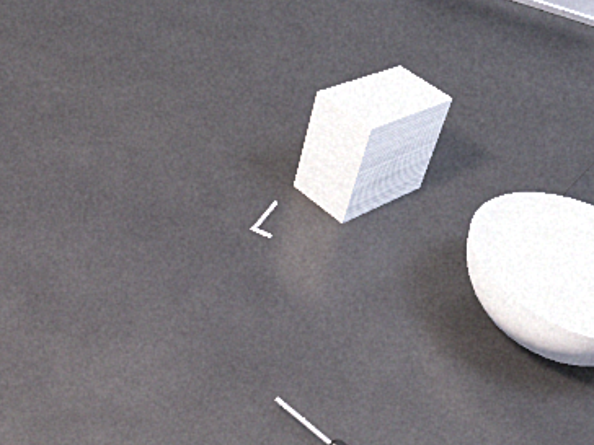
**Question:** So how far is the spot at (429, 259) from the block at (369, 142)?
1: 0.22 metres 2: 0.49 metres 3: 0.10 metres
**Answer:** 3

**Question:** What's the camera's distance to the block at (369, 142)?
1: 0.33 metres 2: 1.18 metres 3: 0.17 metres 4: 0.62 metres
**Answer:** 4

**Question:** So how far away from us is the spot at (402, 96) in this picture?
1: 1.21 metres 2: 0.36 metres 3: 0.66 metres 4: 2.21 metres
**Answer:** 3

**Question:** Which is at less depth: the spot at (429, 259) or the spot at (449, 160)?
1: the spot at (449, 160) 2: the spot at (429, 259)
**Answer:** 2

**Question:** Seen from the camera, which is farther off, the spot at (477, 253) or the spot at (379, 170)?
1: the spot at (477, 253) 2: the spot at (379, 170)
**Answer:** 2

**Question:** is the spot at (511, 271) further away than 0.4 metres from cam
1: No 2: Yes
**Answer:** 2

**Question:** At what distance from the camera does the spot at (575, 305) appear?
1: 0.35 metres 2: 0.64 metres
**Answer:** 2

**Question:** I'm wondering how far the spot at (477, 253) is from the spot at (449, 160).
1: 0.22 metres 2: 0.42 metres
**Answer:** 1

